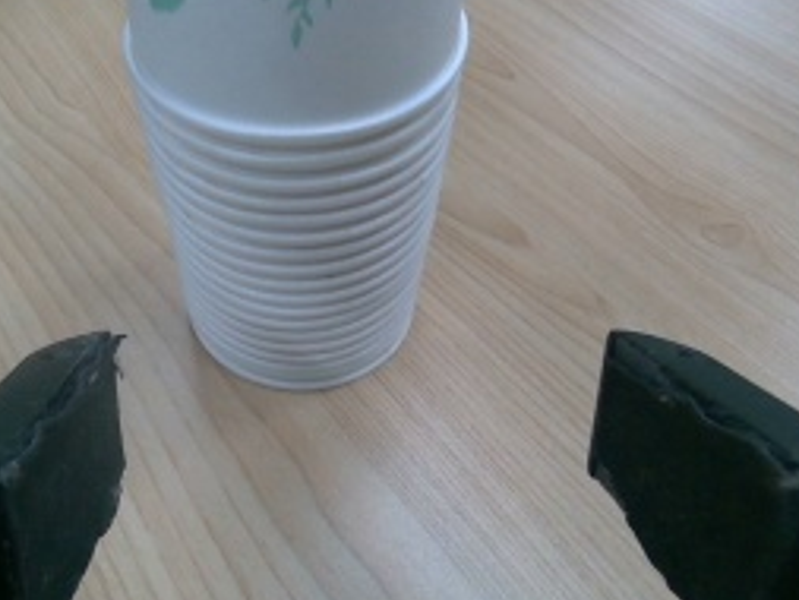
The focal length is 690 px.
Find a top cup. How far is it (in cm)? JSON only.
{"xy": [282, 45], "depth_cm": 11.5}
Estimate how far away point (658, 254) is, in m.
0.230
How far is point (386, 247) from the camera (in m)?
0.162
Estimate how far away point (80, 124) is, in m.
0.271
